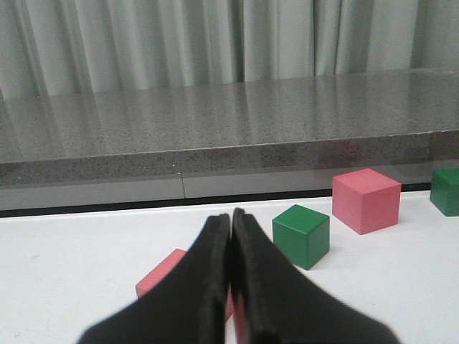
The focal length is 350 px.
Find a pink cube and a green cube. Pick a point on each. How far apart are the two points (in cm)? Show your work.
Pink cube: pixel (366, 195), depth ≈ 43.9 cm
Green cube: pixel (300, 228), depth ≈ 39.6 cm
Difference in the image plane ≈ 9.6 cm
Depth difference = 43.9 - 39.6 = 4.3 cm
Total distance = √(difference in the image plane² + depth difference²) = √(9.6² + 4.3²) = 10.5 cm
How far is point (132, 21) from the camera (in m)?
1.064
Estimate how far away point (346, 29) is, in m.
1.077
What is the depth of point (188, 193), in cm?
57.5
